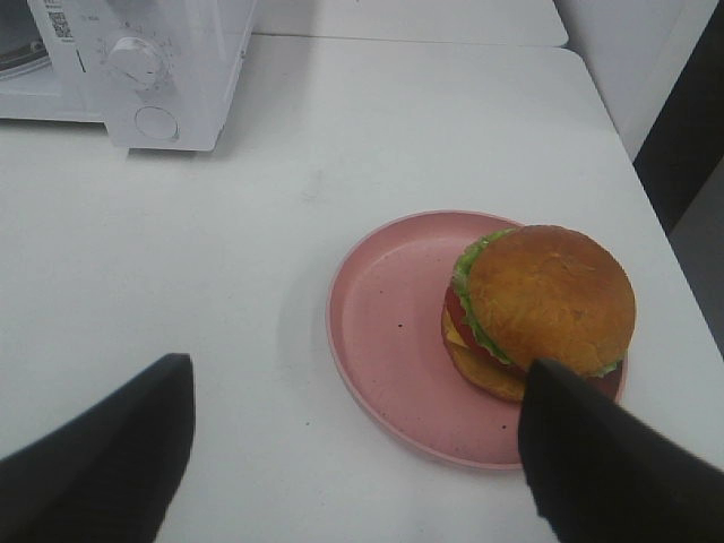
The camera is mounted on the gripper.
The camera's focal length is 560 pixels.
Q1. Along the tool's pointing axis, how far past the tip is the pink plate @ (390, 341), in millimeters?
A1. approximately 254 mm

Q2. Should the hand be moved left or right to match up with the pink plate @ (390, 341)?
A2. right

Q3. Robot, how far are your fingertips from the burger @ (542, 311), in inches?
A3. approximately 9.0 in

